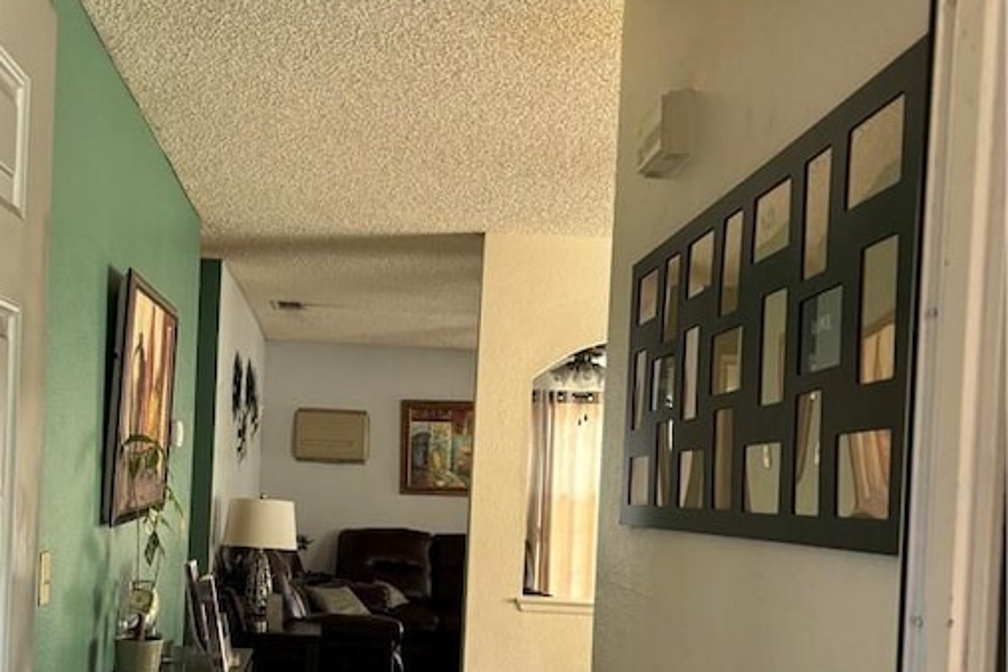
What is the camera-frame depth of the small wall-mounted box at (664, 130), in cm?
179.2
